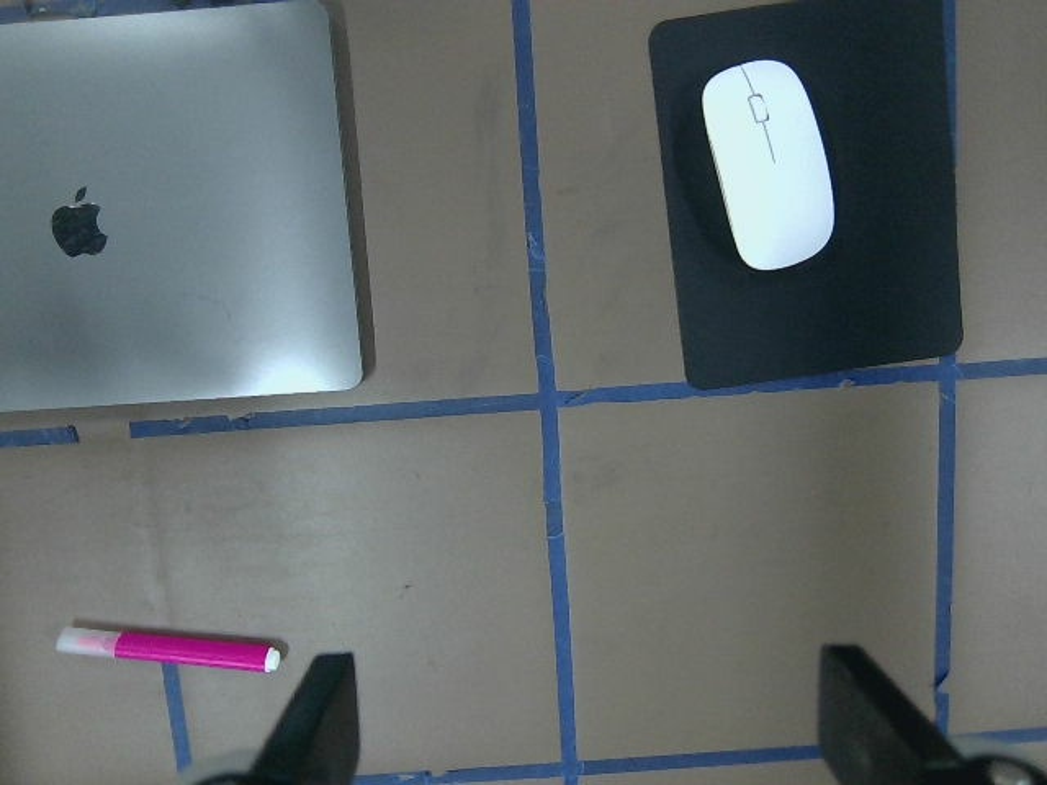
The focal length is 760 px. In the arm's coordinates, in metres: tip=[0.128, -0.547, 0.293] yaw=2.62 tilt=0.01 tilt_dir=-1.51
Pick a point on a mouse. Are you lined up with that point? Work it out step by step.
Mouse: at (768, 162)
Going straight down, the gripper lands at: (552, 448)
Error right in the image: about 0.118 m
Error up in the image: about 0.159 m
Image right, in the arm's axes = (cos(yaw), sin(yaw)) = (cos(2.62), sin(2.62)) = (-0.867, 0.498)
Image up, in the arm's axes = (-sin(yaw), cos(yaw)) = (-0.498, -0.867)
Move = error right * image right + error up * image up = 0.118 * (-0.867, 0.498) + 0.159 * (-0.498, -0.867) = (-0.181, -0.079) m
New position = tip + move = (0.128, -0.547) + (-0.181, -0.079) = (-0.053, -0.626) m
Distance to move = sqrt((-0.181)^2 + (-0.079)^2) = 0.197 m
Lined up (within 0.02 m)? 0.197 >= 0.02, so no
